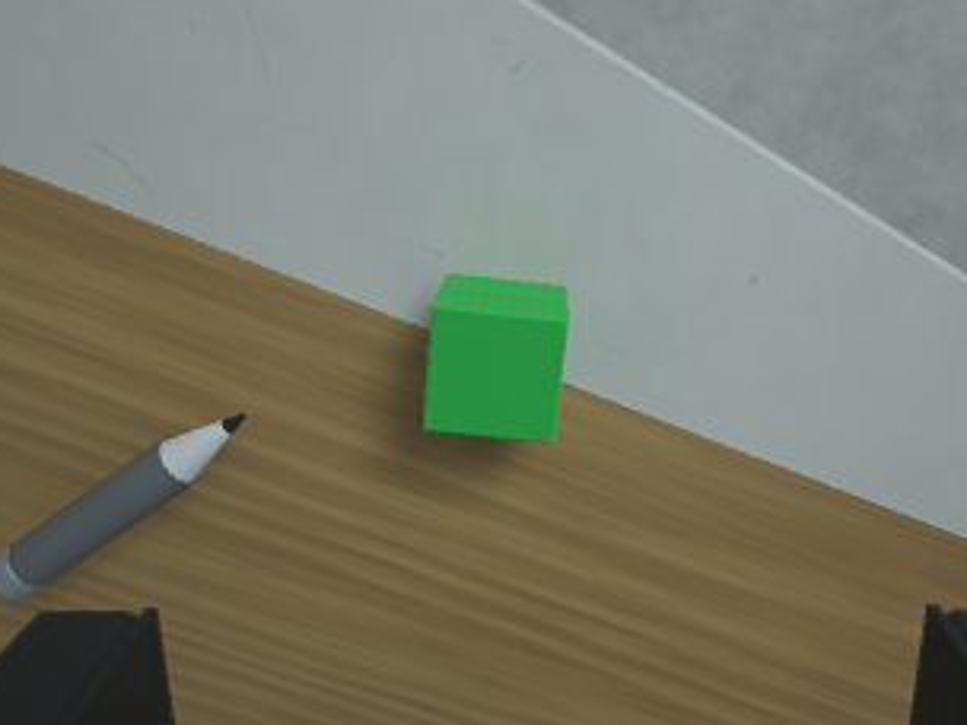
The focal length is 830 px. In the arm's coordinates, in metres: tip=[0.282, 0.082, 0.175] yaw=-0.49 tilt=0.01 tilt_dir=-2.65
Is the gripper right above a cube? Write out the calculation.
Cube: at (494, 357)
Where the gripper would land: (544, 371)
Gap right in the image ≈ -0.011 m
Gap up in the image ≈ 0.003 m
Image right, in the arm's axes = (cos(yaw), sin(yaw)) = (cos(-0.49), sin(-0.49)) = (0.882, -0.471)
Image up, in the arm's axes = (-sin(yaw), cos(yaw)) = (0.471, 0.882)
Move = gap right · image right + gap up · image up = -0.011 · (0.882, -0.471) + 0.003 · (0.471, 0.882) = (-0.008, 0.008) m
Goal = tip + move = (0.282, 0.082) + (-0.008, 0.008) = (0.274, 0.090) m
Length of the move = √((-0.008)² + 0.008²) = 0.011 m
Lined up (within 0.02 m)? 0.011 < 0.02, so yes
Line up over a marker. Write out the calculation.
Marker: at (106, 510)
Where the gripper would land: (544, 371)
Gap right in the image ≈ -0.115 m
Gap up in the image ≈ -0.046 m
Image right, in the arm's axes = (cos(yaw), sin(yaw)) = (cos(-0.49), sin(-0.49)) = (0.882, -0.471)
Image up, in the arm's axes = (-sin(yaw), cos(yaw)) = (0.471, 0.882)
Move = gap right · image right + gap up · image up = -0.115 · (0.882, -0.471) + (-0.046) · (0.471, 0.882) = (-0.123, 0.014) m
Goal = tip + move = (0.282, 0.082) + (-0.123, 0.014) = (0.159, 0.096) m
Length of the move = √((-0.123)² + 0.014²) = 0.124 m
Lined up before moving (within 0.02 m)? 0.124 ≥ 0.02, so no
